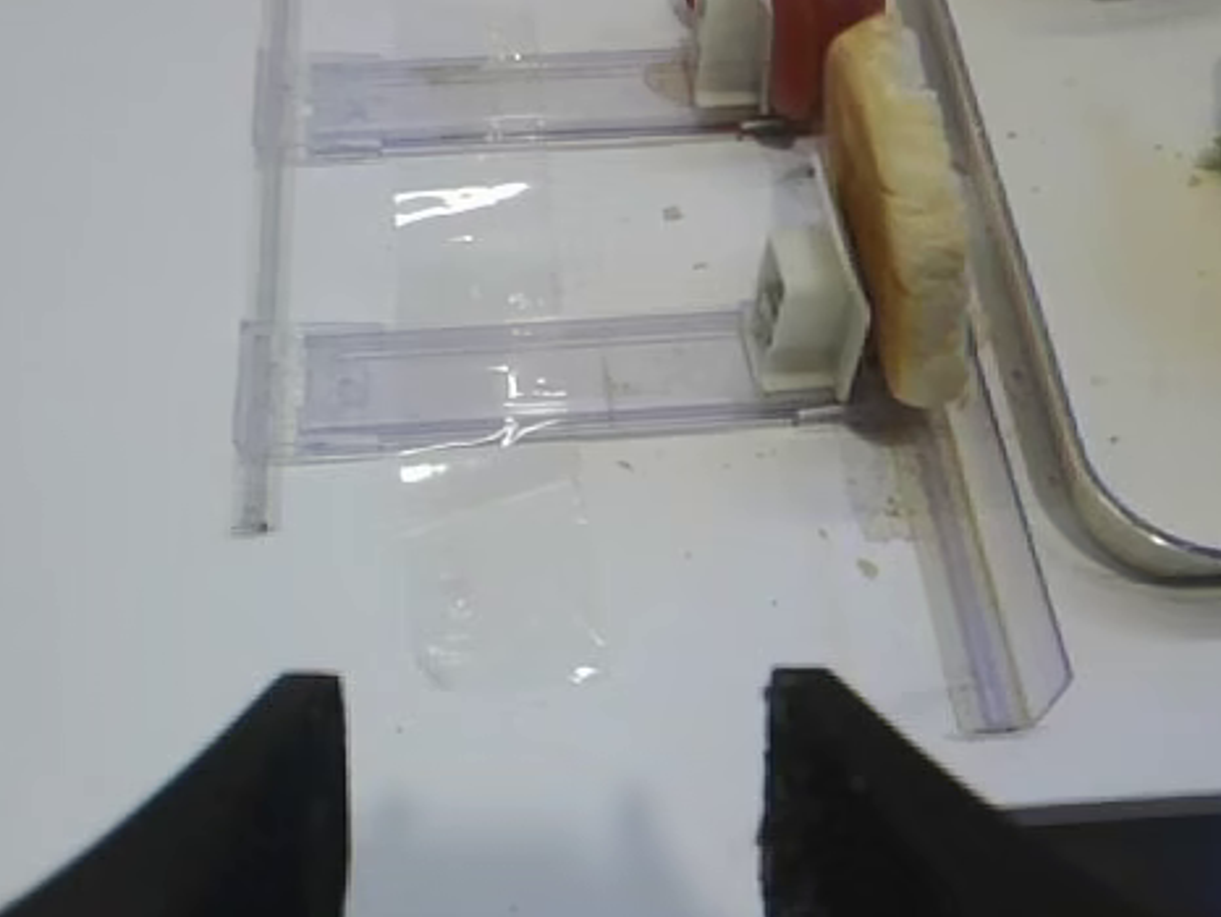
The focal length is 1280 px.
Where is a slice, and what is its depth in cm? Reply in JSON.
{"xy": [892, 155], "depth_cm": 26.1}
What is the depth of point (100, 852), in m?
0.084
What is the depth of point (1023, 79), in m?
0.388
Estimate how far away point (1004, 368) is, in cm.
33.7
